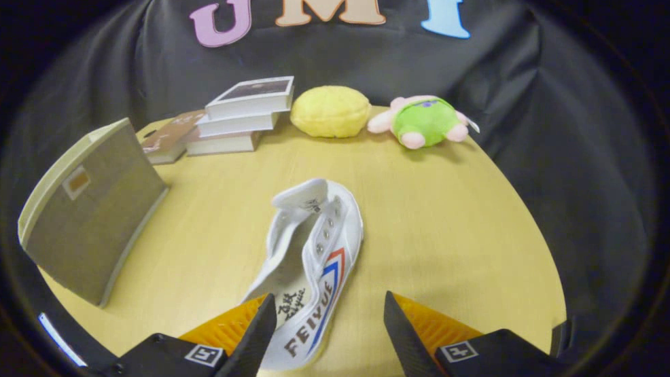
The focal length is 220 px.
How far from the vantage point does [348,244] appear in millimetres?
218

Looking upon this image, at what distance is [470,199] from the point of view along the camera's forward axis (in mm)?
316

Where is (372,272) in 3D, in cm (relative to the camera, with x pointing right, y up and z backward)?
(4.1, -10.2, -22.2)

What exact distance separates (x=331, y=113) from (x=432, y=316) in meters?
0.40

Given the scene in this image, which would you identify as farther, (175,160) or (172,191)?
(175,160)

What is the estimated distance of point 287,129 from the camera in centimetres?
50.8

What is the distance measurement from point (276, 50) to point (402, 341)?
0.93 meters

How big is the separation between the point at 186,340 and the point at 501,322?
295mm

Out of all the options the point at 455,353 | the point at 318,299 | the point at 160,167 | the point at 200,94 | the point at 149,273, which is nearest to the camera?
the point at 455,353

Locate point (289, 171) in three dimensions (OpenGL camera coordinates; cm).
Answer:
(-7.7, 3.4, -36.9)

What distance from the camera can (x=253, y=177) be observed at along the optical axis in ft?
1.18

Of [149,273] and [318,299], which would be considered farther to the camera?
[149,273]

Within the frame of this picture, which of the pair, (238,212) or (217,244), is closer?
(217,244)

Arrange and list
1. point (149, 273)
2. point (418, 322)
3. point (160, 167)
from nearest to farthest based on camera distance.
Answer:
1. point (418, 322)
2. point (149, 273)
3. point (160, 167)

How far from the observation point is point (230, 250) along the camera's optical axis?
0.794 ft

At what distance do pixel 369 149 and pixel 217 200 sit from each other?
0.29 m

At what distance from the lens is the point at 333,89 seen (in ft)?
1.40

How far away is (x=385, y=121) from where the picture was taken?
434 mm

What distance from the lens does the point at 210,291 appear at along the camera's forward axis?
0.645 ft

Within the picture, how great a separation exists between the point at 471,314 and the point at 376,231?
167 mm

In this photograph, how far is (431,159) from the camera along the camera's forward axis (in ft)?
1.33

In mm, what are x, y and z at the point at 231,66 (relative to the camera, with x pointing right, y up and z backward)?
(-401, 575, -688)

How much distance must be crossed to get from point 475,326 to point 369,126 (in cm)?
43.2
